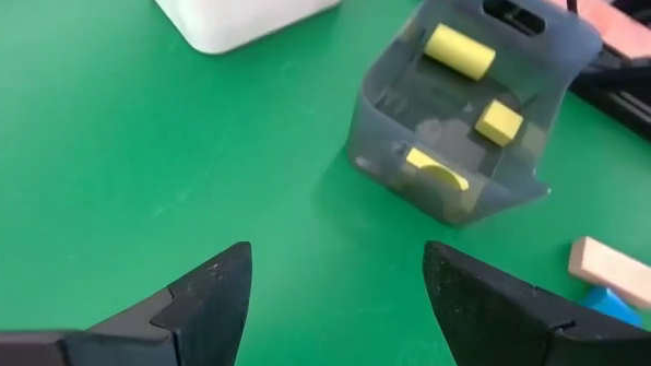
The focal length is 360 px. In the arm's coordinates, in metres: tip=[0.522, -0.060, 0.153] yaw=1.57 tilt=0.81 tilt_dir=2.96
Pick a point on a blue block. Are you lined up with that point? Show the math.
Blue block: at (603, 300)
Spot straight below the gripper: (280, 320)
Error right in the image ~ 0.239 m
Error up in the image ~ 0.015 m
Image right, in the arm's axes = (cos(yaw), sin(yaw)) = (cos(1.57), sin(1.57)) = (0.001, 1.000)
Image up, in the arm's axes = (-sin(yaw), cos(yaw)) = (-1.000, 0.001)
Move = error right * image right + error up * image up = 0.239 * (0.001, 1.000) + 0.015 * (-1.000, 0.001) = (-0.015, 0.239) m
Target = tip + move = (0.522, -0.060) + (-0.015, 0.239) = (0.507, 0.179) m
Distance to move = sqrt((-0.015)**2 + 0.239**2) = 0.239 m
Lined up (within 0.02 m)? 0.239 >= 0.02, so no
